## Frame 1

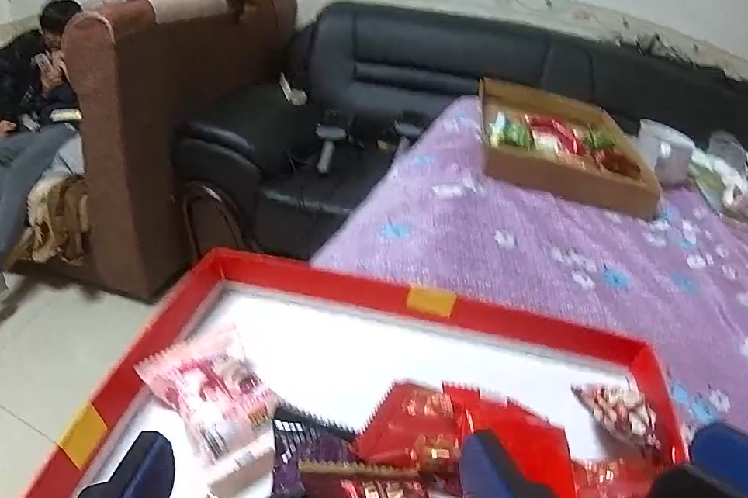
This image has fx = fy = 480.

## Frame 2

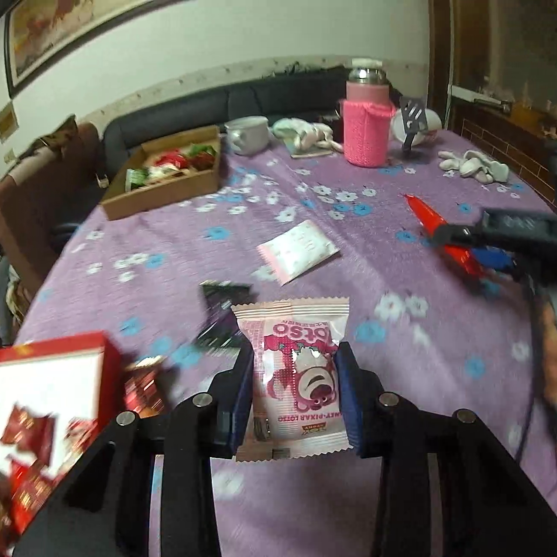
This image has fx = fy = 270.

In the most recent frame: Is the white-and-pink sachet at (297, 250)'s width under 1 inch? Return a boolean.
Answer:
False
